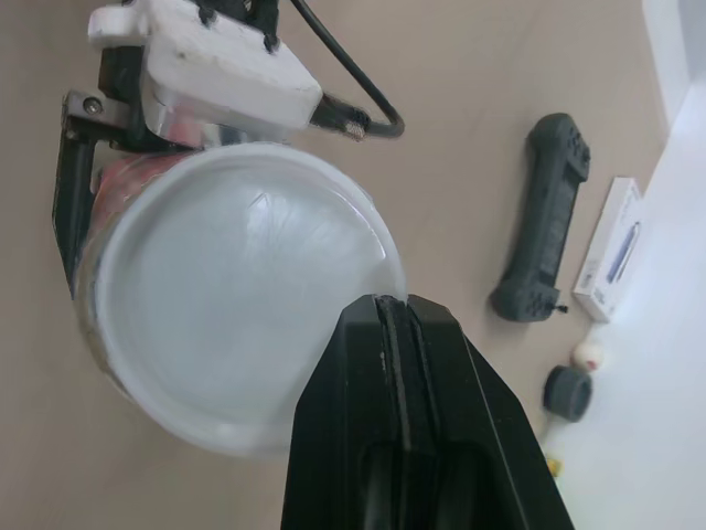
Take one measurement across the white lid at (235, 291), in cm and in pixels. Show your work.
Actual span ≈ 6.4 cm
Edges: (144, 408), (333, 168)
Span in the image = √((333 − 144)² + (408 − 168)²) = 305 px
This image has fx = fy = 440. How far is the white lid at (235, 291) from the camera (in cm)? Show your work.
Distance from the camera = focal length × actual span ÷ span in the image = 440 × 6.4 ÷ 305 = 9.2 cm
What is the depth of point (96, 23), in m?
0.142
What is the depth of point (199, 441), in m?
0.090
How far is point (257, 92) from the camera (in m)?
0.114
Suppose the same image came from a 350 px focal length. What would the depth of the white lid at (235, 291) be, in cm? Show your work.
Distance from the camera = focal length × actual span ÷ span in the image = 350 × 6.4 ÷ 305 = 7.3 cm
